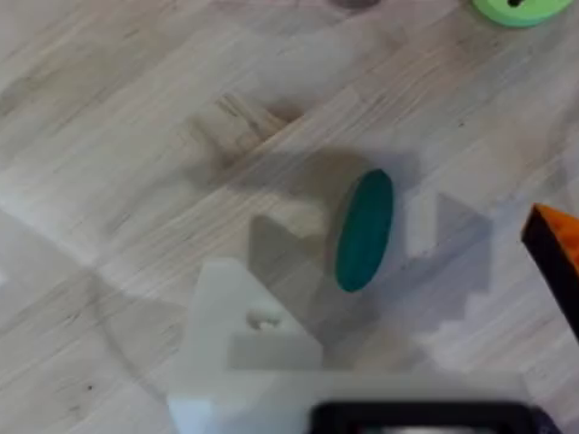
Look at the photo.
* **the dark green vegetable near <364, 229> ↔ the spot at <29, 158> distance:** 10 inches.
* **the spot at <48, 408> z-depth:** 13 inches.
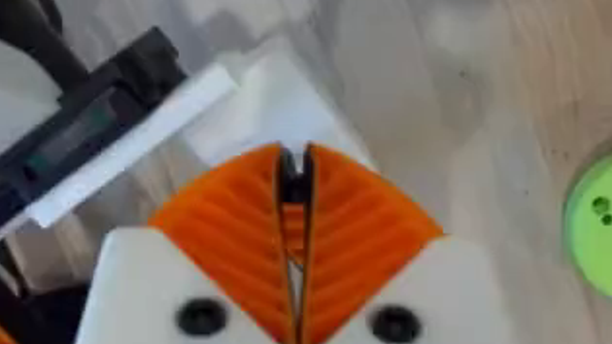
* **the counter near <486, 51> ↔ the spot at <443, 41> distance:** 1 inch.
* **the counter near <486, 51> z-depth:** 15 inches.
